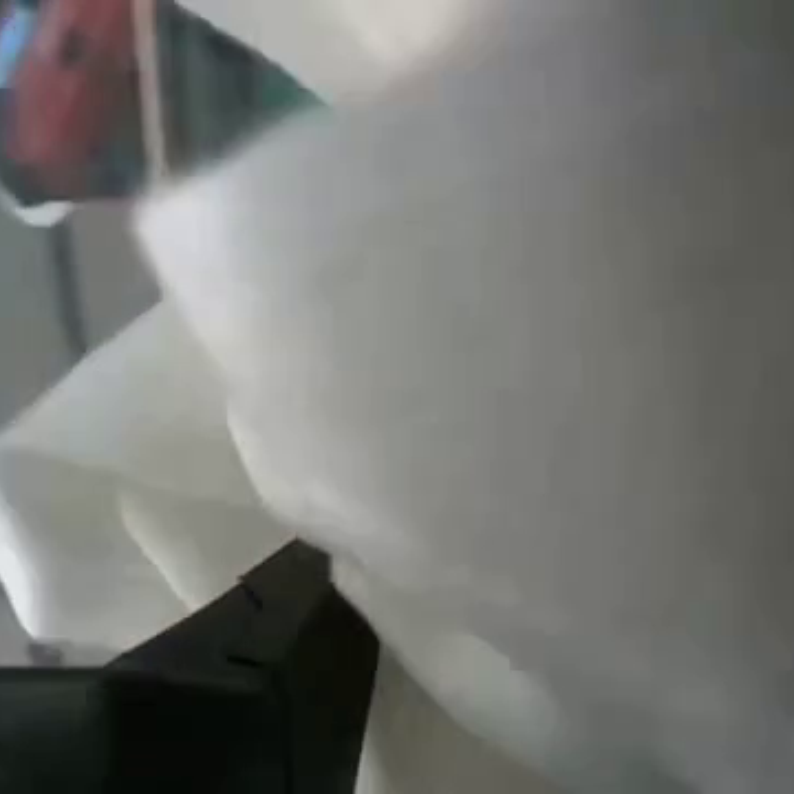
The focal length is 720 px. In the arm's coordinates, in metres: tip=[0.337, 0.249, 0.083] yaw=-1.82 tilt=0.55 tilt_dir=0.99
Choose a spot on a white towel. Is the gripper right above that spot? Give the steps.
White towel: pixel (618, 378)
Going straight down, the gripper lands at: (511, 528)
Offset right in the image ≈ 0.016 m
Offset up in the image ≈ 0.025 m
Image right, in the arm's axes = (cos(yaw), sin(yaw)) = (cos(-1.82), sin(-1.82)) = (-0.247, -0.969)
Image up, in the arm's axes = (-sin(yaw), cos(yaw)) = (0.969, -0.247)
Move = offset right × image right + offset up × image up = 0.016 × (-0.247, -0.969) + 0.025 × (0.969, -0.247) = (0.020, -0.022) m
Target = tip + move = (0.337, 0.249) + (0.020, -0.022) = (0.357, 0.227) m
Distance to move = √(0.020² + (-0.022)²) = 0.030 m
Lined up (within 0.02 m)? 0.030 ≥ 0.02, so no
